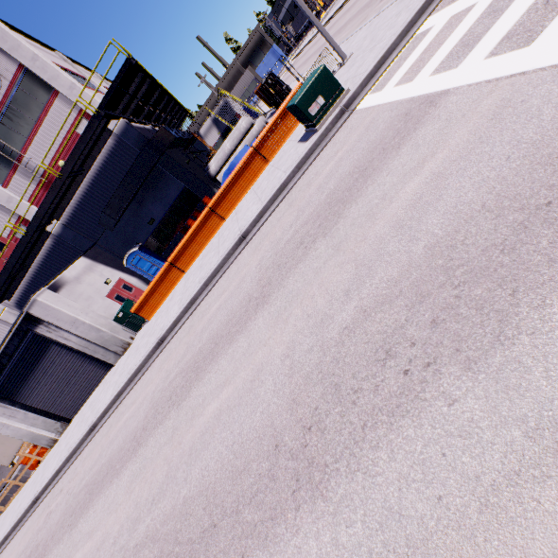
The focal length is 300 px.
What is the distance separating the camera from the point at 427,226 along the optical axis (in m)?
3.72

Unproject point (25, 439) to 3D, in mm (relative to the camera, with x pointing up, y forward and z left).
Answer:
(-9114, 17251, 14400)

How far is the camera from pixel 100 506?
7195 millimetres

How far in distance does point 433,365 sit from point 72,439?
1724cm

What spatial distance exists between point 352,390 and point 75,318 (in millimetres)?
15847

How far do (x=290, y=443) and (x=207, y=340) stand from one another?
15.5 ft

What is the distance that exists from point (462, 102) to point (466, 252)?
301cm

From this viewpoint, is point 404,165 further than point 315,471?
Yes

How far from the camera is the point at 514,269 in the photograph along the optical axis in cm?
257

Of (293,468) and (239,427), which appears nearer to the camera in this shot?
(293,468)

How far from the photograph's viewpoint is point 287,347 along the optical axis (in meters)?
4.66

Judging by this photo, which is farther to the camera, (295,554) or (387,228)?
(387,228)

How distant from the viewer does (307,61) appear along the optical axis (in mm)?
31020

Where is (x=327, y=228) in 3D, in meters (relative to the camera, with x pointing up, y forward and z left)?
(0.98, 5.89, -0.95)

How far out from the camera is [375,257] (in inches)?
164

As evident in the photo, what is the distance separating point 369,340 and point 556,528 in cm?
198

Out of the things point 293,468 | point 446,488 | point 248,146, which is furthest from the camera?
point 248,146

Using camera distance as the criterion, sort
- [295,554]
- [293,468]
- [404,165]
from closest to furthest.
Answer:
[295,554]
[293,468]
[404,165]

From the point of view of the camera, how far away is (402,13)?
9582 millimetres

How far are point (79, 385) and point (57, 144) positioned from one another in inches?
571

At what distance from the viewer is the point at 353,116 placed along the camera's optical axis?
8.57m

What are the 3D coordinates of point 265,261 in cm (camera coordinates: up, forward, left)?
(44, 765, 34)

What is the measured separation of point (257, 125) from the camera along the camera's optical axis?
76.0 ft
